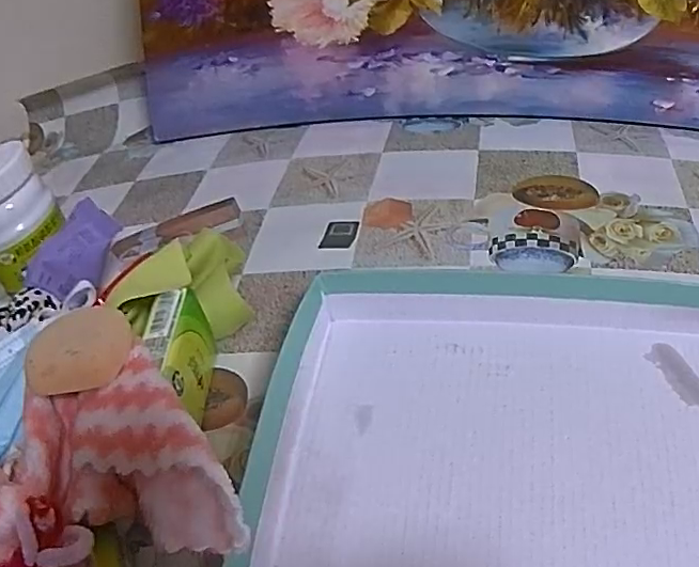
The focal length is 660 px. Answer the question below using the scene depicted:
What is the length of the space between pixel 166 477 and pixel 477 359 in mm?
154

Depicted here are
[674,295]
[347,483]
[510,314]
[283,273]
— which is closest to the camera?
[347,483]

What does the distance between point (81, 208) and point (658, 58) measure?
16.02 inches

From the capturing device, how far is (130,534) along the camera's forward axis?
0.273m

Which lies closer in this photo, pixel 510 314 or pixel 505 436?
pixel 505 436

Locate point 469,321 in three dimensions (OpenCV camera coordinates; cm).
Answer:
(6.0, 1.9, 32.4)

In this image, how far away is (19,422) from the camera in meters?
0.300

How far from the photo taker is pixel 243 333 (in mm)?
353

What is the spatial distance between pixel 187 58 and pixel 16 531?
0.399 metres

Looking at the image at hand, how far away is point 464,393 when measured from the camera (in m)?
0.290

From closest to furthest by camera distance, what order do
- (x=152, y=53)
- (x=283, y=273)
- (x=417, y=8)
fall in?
(x=283, y=273) < (x=417, y=8) < (x=152, y=53)

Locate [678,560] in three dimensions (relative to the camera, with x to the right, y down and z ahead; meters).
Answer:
(0.124, 0.104, 0.211)

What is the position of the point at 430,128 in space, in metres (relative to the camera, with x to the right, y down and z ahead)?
(0.054, -0.117, 0.482)

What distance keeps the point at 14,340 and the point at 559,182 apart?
33.7 cm

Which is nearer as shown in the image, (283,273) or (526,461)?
(526,461)

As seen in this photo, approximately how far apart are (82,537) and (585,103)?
429 mm

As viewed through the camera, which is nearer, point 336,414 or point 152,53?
point 336,414

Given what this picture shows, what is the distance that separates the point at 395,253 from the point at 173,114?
10.71 inches

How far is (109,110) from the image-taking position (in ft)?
1.951

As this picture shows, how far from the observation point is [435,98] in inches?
19.22

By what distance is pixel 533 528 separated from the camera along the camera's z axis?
9.25 inches

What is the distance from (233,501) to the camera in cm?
22.2

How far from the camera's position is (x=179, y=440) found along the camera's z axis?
0.227m
